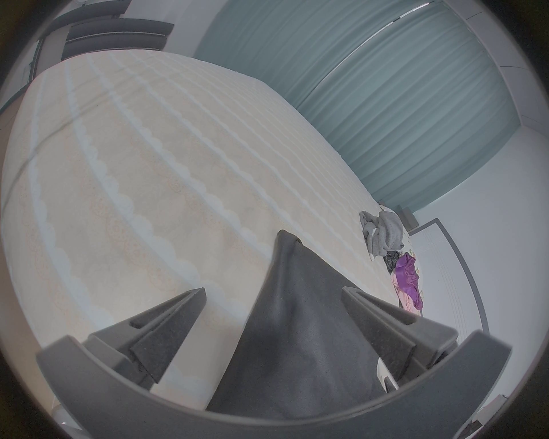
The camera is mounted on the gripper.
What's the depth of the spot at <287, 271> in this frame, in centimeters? 16.8 centimeters
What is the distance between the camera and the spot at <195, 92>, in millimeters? 256 millimeters
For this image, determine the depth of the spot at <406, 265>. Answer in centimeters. 46.0 centimeters
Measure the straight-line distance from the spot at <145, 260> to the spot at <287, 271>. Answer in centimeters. 14.4 centimeters
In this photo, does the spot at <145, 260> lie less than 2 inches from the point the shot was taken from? no
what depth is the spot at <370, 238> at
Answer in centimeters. 40.8 centimeters
